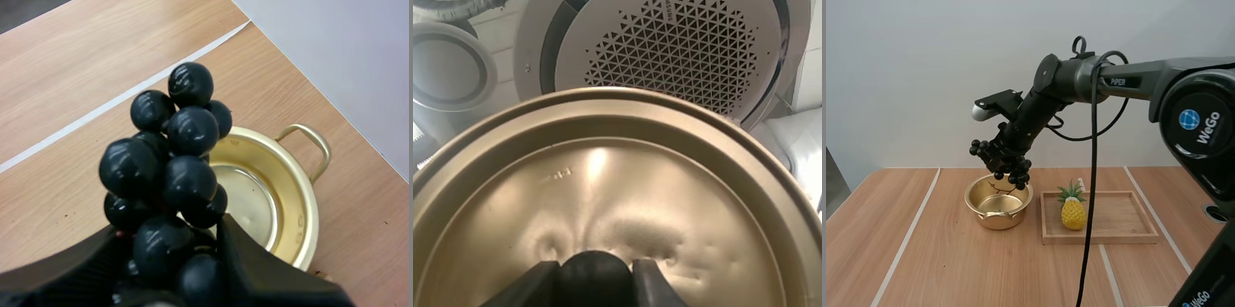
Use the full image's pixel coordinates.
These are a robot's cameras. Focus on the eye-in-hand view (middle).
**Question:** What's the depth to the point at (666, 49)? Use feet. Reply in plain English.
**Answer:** Its depth is about 4.0 ft.

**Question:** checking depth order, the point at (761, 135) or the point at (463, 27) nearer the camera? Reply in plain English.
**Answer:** The point at (463, 27), by the look of it.

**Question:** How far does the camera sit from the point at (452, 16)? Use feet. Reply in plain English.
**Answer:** About 4.1 ft.

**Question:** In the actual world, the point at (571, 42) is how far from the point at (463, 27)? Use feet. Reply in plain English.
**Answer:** Roughly 1.2 ft in a straight line.

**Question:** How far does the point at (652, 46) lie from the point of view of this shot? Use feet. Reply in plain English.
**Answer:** The point at (652, 46) sits about 4.0 ft away.

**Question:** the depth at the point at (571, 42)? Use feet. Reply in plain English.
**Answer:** The point at (571, 42) sits about 3.8 ft away.

